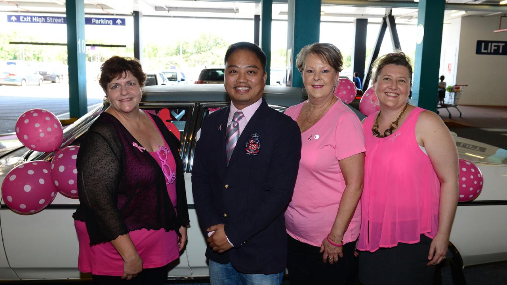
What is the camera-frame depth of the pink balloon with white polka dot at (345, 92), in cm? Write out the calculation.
Opposite edges: (350, 80), (342, 101)
Real span across the view ≈ 19.0 cm
Span in pixels = √((350 - 342)² + (101 - 80)²) = 22 px
Focal length ≈ 380 px
Depth = focal length · real span / span in pixels = 380 · 19.0 / 22 = 328.2 cm
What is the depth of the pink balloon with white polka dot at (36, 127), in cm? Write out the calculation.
Opposite edges: (15, 130), (63, 130)
Real span across the view ≈ 32.1 cm
Span in pixels = 63 - 15 = 48 px
Depth = focal length · real span / span in pixels = 380 · 32.1 / 48 = 254.1 cm
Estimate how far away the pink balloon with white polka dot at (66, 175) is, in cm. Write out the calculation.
Opposite edges: (69, 145), (68, 197)
Real span across the view ≈ 31.6 cm
Span in pixels = √((69 - 68)² + (197 - 145)²) = 52 px
Depth = focal length · real span / span in pixels = 380 · 31.6 / 52 = 230.9 cm
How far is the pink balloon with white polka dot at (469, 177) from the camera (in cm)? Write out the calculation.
Opposite edges: (466, 159), (465, 202)
Real span across the view ≈ 27.3 cm
Span in pixels = √((466 - 465)² + (202 - 159)²) = 43 px
Depth = focal length · real span / span in pixels = 380 · 27.3 / 43 = 241.3 cm
